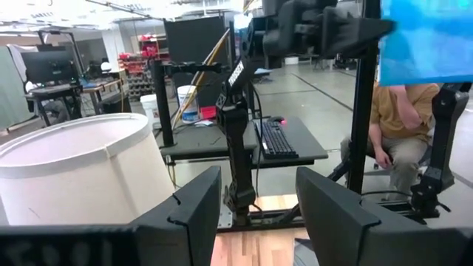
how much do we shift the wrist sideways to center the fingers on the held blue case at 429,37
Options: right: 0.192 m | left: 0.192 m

right: 0.192 m

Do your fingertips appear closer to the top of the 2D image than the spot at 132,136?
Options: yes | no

no

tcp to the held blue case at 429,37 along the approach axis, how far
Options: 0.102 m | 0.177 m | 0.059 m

0.177 m

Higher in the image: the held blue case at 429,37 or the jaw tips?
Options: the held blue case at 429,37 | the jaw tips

the held blue case at 429,37

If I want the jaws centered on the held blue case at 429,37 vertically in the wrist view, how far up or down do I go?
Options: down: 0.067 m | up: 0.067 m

up: 0.067 m

